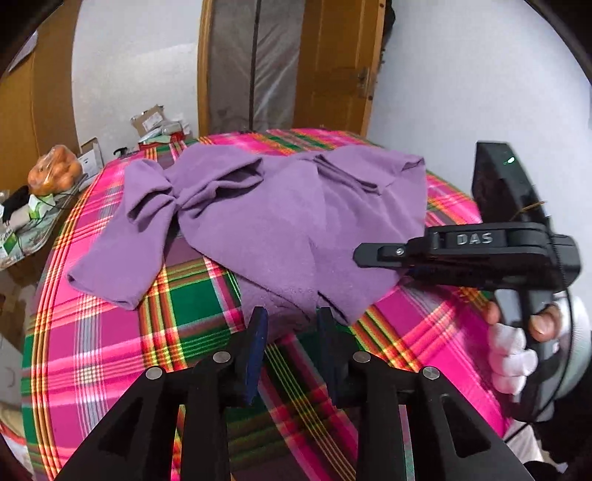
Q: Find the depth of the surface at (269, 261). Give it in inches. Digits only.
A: 6.8
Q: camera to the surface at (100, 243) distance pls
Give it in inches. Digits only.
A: 7.3
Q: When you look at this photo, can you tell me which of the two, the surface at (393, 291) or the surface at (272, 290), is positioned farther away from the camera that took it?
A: surface at (393, 291)
